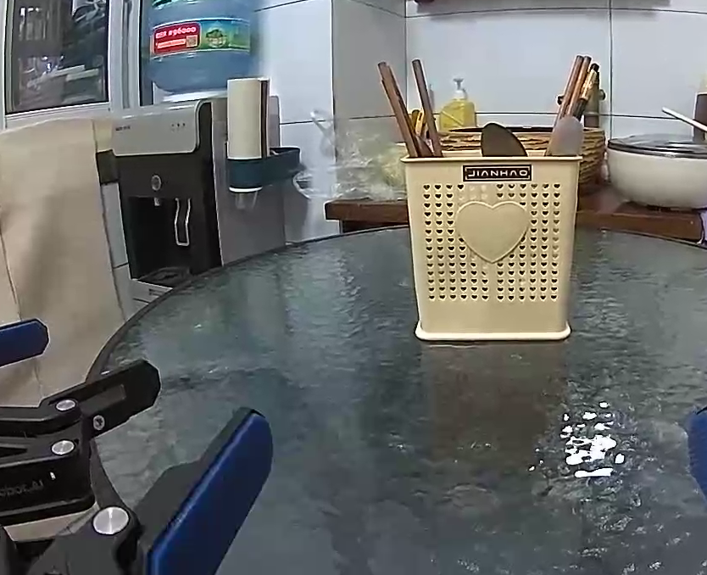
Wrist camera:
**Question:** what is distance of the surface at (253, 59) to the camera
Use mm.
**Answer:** Approx. 1222 mm.

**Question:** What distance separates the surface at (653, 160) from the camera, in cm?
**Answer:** Approx. 82.0 cm.

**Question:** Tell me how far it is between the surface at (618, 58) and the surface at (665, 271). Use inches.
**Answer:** Approx. 35.1 in.

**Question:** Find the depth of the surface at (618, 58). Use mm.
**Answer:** Approx. 1152 mm.

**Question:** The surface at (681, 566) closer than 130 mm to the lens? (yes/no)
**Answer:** No.

